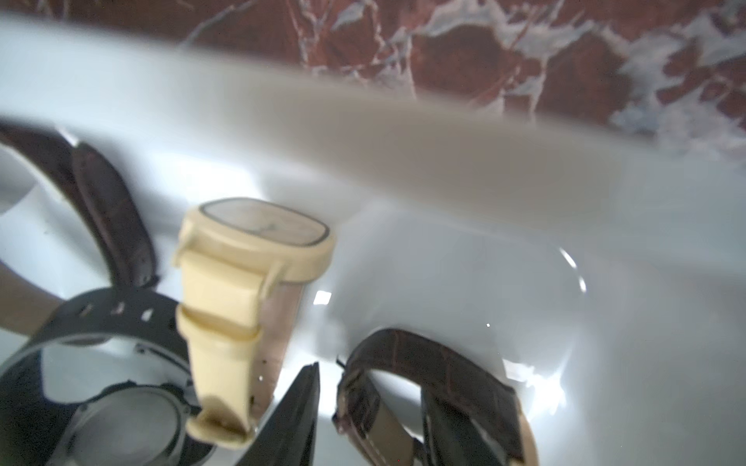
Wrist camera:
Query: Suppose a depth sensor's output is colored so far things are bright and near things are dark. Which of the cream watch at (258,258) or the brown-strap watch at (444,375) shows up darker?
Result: the cream watch
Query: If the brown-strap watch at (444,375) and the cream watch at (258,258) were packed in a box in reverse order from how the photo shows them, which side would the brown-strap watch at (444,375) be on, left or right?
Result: left
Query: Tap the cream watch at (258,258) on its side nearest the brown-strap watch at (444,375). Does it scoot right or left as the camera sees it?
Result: left
